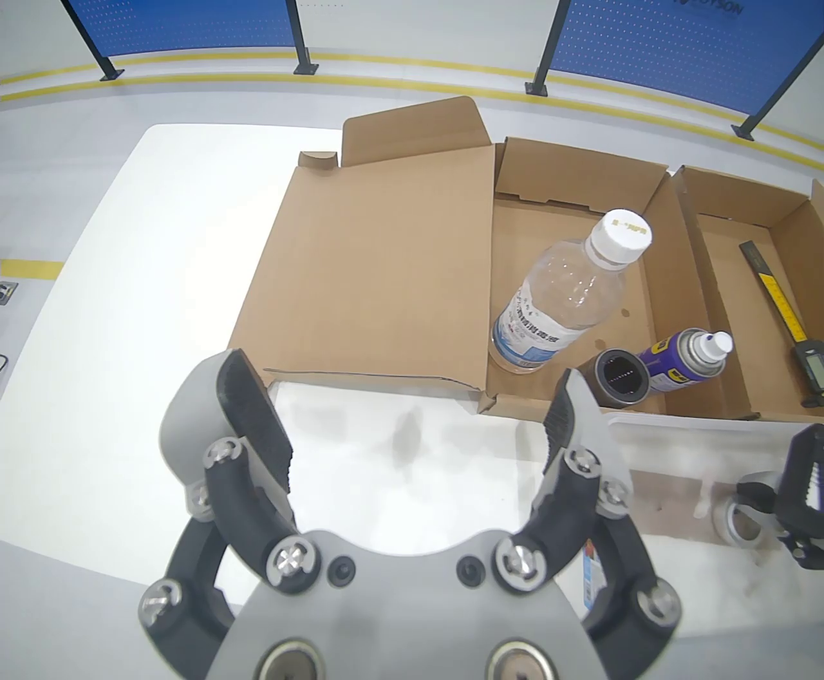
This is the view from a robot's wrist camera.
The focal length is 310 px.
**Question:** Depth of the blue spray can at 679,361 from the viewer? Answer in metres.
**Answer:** About 0.241 m.

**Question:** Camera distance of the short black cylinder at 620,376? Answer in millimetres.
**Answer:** About 271 mm.

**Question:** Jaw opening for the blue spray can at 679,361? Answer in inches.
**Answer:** About 1.7 in.

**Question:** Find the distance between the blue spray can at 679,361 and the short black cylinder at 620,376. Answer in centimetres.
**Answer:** About 4.5 cm.

